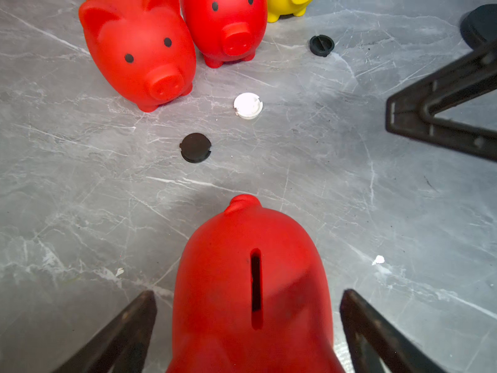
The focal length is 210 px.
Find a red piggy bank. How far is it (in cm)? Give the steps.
Position in the image: (136, 34)
Endpoints: (95, 63), (189, 33)
Apparent span = √((189 - 95)² + (63 - 33)²) = 99 px
Actual span ≈ 9.3 cm
Distance from the camera = focal length × actual span / apparent span = 210 × 9.3 / 99 = 19.7 cm
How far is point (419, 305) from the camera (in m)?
0.191
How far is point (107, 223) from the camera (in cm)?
21.2
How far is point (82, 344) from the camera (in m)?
0.176
